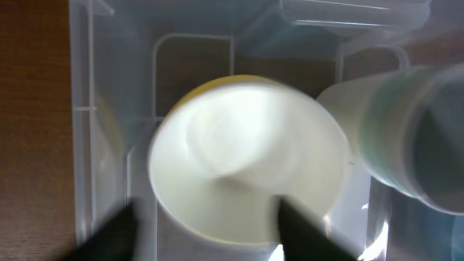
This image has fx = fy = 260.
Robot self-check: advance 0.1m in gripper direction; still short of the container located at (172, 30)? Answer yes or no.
yes
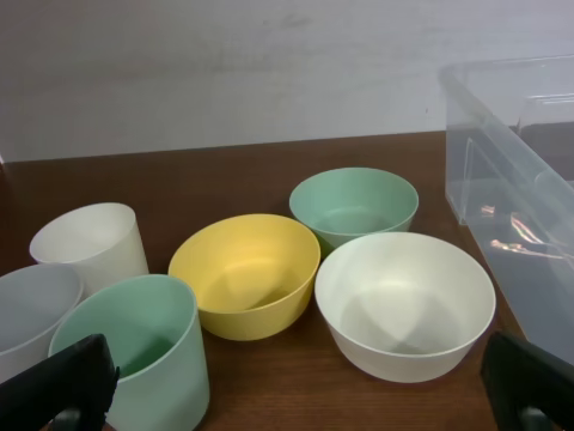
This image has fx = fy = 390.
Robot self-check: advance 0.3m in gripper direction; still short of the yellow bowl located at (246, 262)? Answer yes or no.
no
